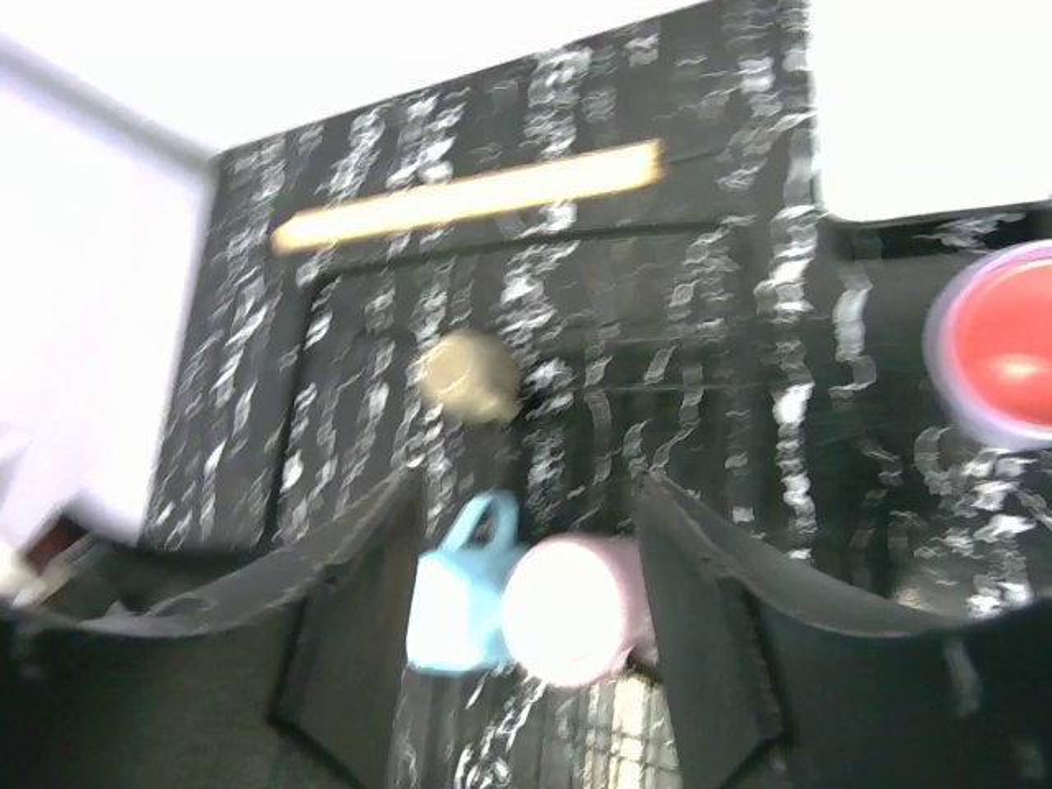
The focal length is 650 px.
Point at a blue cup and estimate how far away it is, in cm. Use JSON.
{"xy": [454, 636], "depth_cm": 37.6}
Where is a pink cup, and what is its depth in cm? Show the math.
Position in the image: (576, 612)
Edge pixels: (561, 536), (587, 682)
Apparent size = √((587 − 561)² + (682 − 536)²) = 148 px
Actual size ≈ 8.0 cm
Distance from the camera = focal length × actual size / apparent size = 650 × 8.0 / 148 = 35.1 cm
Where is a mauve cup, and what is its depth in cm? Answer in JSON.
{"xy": [988, 329], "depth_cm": 28.9}
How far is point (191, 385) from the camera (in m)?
0.769
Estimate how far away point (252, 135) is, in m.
0.806
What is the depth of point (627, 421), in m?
0.488
